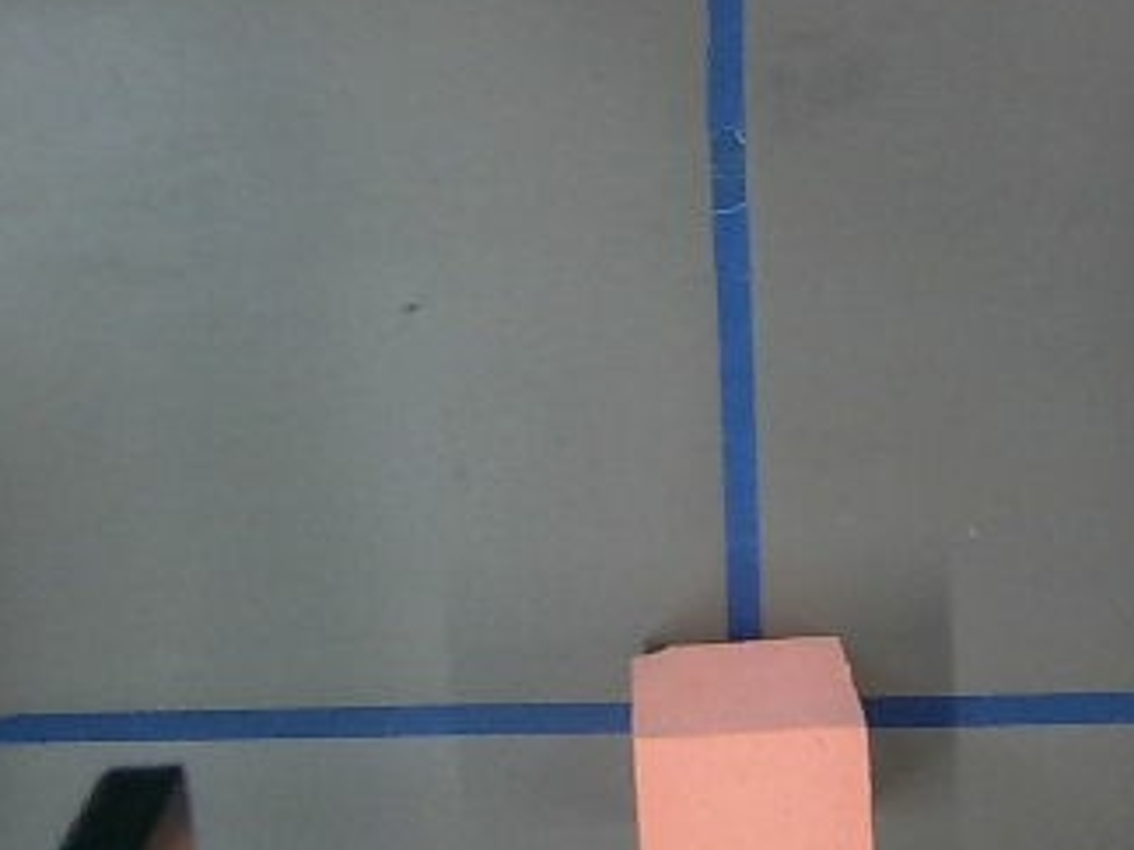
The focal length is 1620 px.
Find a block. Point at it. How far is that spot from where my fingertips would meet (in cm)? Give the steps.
Where the fingertips would meet: pixel (680, 803), depth ≈ 16.0 cm
Block: pixel (754, 827), depth ≈ 43.1 cm
Forward = object depth − fingertip depth = 43.1 − 16.0 = 27.1 cm
Right of the fingertips ≈ 3.8 cm
Down from the fingertips ≈ 10.8 cm
Distance = √(forward² + right² + down²) = √(27.1² + 3.8² + 10.8²) = 29.4 cm
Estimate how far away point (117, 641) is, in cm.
49.7
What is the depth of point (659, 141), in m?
0.462
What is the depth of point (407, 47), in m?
0.461
